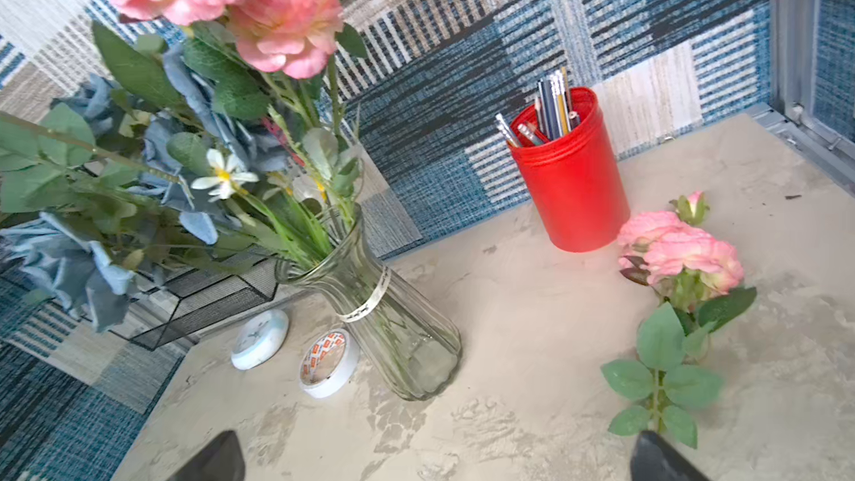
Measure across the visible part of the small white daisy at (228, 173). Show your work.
True size ≈ 3.1 cm
Edge pixels: (216, 199), (236, 157)
Size in the image = √((236 − 216)² + (199 − 157)²) = 47 px
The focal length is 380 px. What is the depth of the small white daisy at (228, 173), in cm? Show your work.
Distance from the camera = focal length × true size / size in the image = 380 × 3.1 / 47 = 25.1 cm
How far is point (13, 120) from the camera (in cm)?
26.5
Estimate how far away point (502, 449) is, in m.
0.368
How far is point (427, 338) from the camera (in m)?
0.426
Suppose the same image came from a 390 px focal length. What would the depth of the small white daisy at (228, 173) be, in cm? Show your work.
Distance from the camera = focal length × true size / size in the image = 390 × 3.1 / 47 = 25.7 cm
